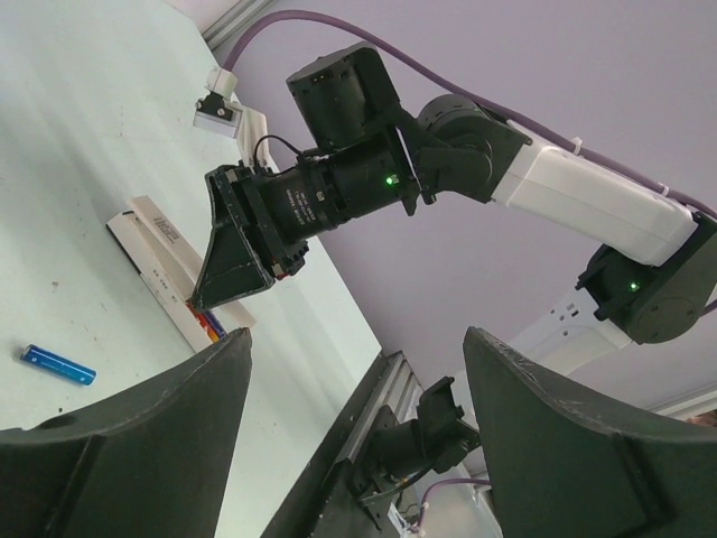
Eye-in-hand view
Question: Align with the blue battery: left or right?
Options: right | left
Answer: left

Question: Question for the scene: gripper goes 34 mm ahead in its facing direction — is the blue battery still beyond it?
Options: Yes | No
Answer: Yes

